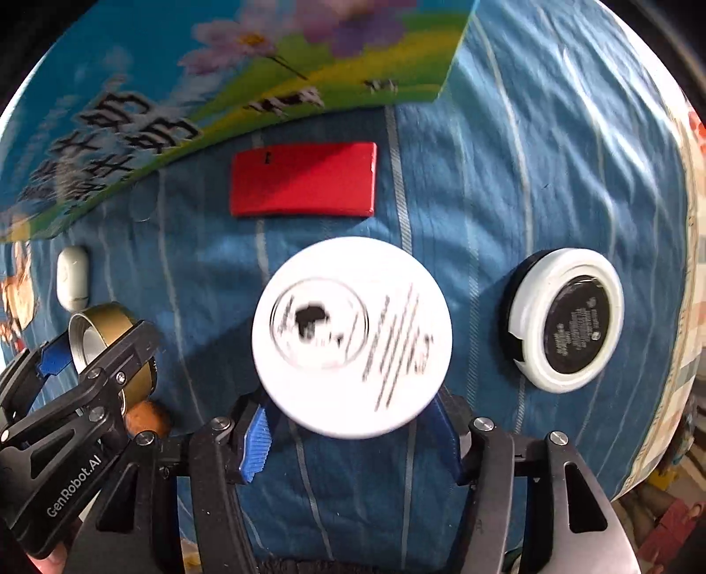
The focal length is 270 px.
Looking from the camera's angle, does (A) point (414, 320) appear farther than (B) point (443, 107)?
No

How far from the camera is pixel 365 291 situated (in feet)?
0.261

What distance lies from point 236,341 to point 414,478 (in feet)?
0.494

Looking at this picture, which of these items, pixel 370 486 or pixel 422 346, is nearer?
pixel 422 346

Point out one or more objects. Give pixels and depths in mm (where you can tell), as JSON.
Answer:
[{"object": "tin", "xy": [94, 329]}, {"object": "red flat case", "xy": [304, 179], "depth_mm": 123}, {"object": "white cream jar", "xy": [353, 335], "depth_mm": 78}, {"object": "white-rimmed black compact", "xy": [569, 324], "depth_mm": 105}]

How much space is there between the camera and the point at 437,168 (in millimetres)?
121

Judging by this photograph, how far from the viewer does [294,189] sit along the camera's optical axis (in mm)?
125

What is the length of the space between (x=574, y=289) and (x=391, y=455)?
0.146 m

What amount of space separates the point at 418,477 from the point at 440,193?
0.592ft

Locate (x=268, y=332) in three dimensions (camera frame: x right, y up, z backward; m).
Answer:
(-0.025, -0.010, -0.080)

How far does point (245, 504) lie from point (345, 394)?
210 millimetres

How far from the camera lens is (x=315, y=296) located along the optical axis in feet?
0.262

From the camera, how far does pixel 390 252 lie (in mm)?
80

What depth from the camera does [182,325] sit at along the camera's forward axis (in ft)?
0.501

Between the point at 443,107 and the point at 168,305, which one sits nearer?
the point at 443,107

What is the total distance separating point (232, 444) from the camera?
70 mm

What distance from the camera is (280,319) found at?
0.080 meters

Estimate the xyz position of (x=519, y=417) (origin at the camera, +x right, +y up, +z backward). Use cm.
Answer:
(11.1, -7.8, -14.1)
